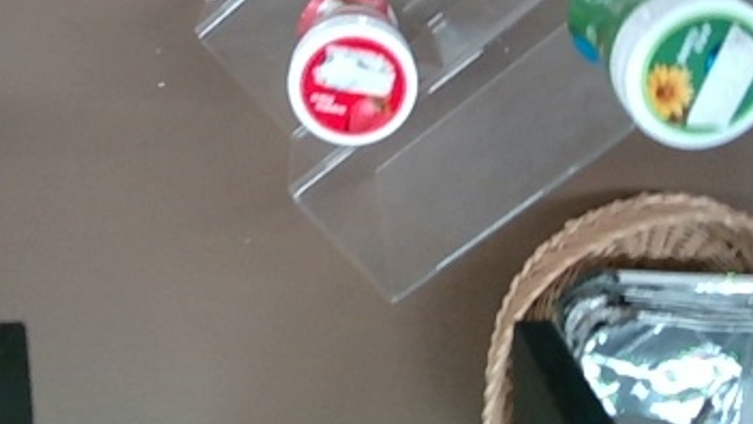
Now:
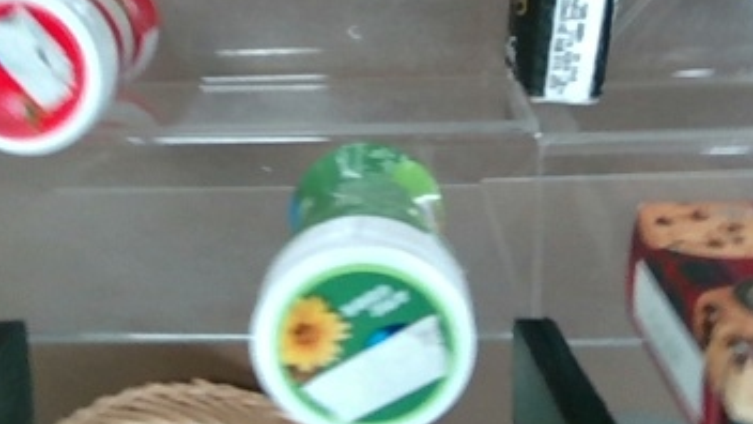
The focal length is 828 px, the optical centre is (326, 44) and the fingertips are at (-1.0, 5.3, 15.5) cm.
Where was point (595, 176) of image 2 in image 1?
out of view
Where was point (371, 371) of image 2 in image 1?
[720, 84]
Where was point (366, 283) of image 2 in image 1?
[680, 36]
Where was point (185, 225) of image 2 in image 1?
[513, 106]
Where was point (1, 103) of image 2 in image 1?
[357, 113]
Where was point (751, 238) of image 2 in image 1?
out of view
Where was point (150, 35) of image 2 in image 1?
[390, 12]
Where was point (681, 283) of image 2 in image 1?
out of view
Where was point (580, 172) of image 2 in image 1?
out of view
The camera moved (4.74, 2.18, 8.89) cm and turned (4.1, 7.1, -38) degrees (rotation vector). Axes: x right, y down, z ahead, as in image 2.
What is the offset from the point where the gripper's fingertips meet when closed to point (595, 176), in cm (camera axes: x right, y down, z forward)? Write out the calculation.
In image 1: out of view, so can't triangulate
Estimated depth ≈ 28.0 cm
Right of the camera = (x - centre x) · depth / focal length = (595 - 326) · 28.0 / 828 = 9.1 cm
Down from the camera = (y - centre y) · depth / focal length = (176 - 44) · 28.0 / 828 = 4.5 cm
From the fingertips = (right, down, depth) - fingertips = (9.1, 4.5, 28.0) - (-1.0, 5.3, 15.5) = (10.1, -0.8, 12.5) cm
Is that point where the fingertips would close? no
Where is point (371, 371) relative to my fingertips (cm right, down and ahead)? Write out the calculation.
In image 1: (720, 84)
Lens distortion: small
Corrected for the turn = (720, 84) rotated by (-4.1, -7.1, 38) degrees = (491, 333)
Parallax in x = 491 - 371 = 120 px
Pixels from centre = 491 - 326 = 165 px
Depth = (focal length · move right - pixels from centre · move ahead) / parallax = (828 · 4.74 - 165 · 8.89) / 120 = (3924.72 - 1466.85) / 120 = 2457.87 / 120 = 20.5 cm
Right of the camera = (x - centre x) · depth / focal length = (371 - 326) · 20.5 / 828 = 1.1 cm
Down from the camera = (y - centre y) · depth / focal length = (371 - 44) · 20.5 / 828 = 8.1 cm
From the fingertips = (right, down, depth) - fingertips = (1.1, 8.1, 20.5) - (-1.0, 5.3, 15.5) = (2.1, 2.8, 5.0) cm
Is that point where the fingertips would close? no
